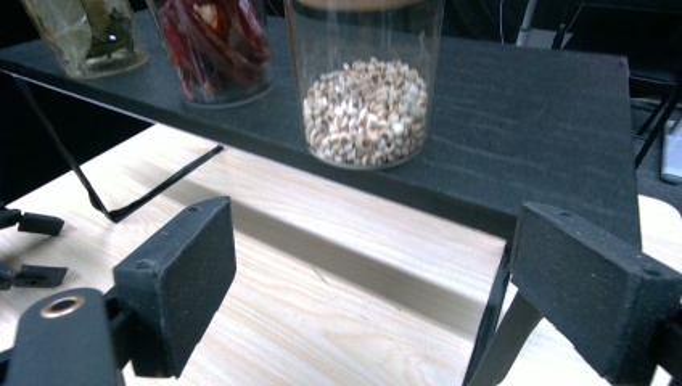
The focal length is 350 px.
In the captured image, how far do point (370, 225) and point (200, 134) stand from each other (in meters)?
0.259

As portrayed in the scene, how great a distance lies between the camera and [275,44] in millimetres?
304

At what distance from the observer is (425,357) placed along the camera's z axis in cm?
30.7

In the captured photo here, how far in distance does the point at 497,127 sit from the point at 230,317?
29.6cm

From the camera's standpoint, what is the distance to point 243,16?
0.197 m

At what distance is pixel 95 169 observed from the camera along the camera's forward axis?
1.804 feet

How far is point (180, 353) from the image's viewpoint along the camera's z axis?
68 millimetres

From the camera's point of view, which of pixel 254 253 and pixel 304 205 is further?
pixel 304 205

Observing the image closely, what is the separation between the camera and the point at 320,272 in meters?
0.381

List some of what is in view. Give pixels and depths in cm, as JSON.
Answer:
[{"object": "grain jar", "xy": [365, 89], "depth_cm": 13.8}]

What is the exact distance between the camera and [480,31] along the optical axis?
2.013 meters

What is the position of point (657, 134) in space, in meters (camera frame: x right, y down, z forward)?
(1.172, -0.216, 1.284)

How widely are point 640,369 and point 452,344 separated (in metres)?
0.275

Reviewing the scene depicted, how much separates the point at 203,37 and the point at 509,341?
9.05 inches

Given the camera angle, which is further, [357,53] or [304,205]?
[304,205]

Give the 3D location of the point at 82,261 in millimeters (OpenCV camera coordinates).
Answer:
(-304, 81, 410)

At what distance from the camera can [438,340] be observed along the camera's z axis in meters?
0.318

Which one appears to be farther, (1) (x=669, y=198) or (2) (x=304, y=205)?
(1) (x=669, y=198)
